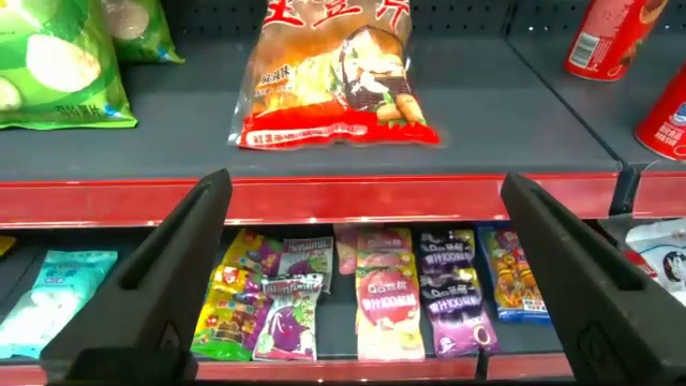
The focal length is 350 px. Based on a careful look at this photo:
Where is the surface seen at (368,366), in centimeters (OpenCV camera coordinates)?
(4.3, 27.0, 57.5)

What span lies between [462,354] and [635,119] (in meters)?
0.42

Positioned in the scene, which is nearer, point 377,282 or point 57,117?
point 57,117

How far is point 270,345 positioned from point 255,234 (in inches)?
9.00

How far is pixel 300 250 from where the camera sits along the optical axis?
0.71 meters

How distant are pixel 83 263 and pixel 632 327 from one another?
790 millimetres

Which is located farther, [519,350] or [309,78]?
[519,350]

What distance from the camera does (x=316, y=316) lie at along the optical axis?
622 mm

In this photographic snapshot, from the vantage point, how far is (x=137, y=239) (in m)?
0.69

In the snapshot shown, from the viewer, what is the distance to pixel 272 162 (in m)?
0.29

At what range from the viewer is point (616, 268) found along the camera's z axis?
0.273 feet

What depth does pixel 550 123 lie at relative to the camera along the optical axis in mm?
341

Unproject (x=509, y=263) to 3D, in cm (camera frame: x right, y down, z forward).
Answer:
(31.5, 11.8, 66.2)

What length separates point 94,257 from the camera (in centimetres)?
65.4

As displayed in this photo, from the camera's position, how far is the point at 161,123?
34.0 cm

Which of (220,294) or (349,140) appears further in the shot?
(220,294)

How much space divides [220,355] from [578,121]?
0.58 m

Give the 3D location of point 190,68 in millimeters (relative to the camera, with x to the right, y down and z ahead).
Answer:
(-185, -162, 427)

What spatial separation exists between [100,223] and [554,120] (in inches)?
16.91

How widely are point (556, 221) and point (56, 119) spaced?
1.351 feet

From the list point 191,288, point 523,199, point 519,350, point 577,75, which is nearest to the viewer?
point 191,288

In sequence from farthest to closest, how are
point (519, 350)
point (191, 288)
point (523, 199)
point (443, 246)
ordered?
1. point (443, 246)
2. point (519, 350)
3. point (523, 199)
4. point (191, 288)

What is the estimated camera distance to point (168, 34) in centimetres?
43.8
